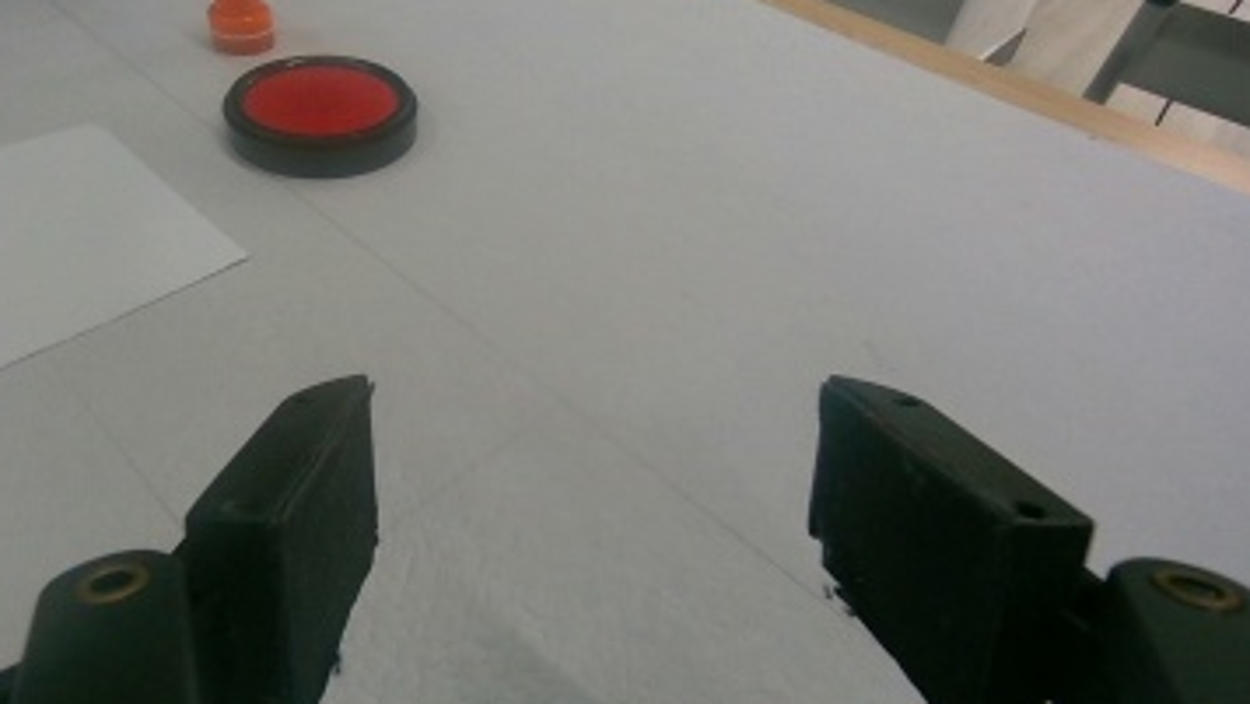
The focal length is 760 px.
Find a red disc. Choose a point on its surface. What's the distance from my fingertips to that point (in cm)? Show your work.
Where the fingertips would meet: at (587, 432), depth: about 11.2 cm
Red disc: at (313, 99), depth: about 27.6 cm
Ahead = object depth - fingertip depth = 27.6 - 11.2 = 16.4 cm
Right of the fingertips: about -8.7 cm
Down from the fingertips: about -11.1 cm
Distance = sqrt(ahead^2 + right^2 + down^2) = sqrt(16.4^2 + (-8.7)^2 + (-11.1)^2) = 21.6 cm
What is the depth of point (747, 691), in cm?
15.1
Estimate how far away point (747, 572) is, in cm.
17.0
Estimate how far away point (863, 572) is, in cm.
8.8
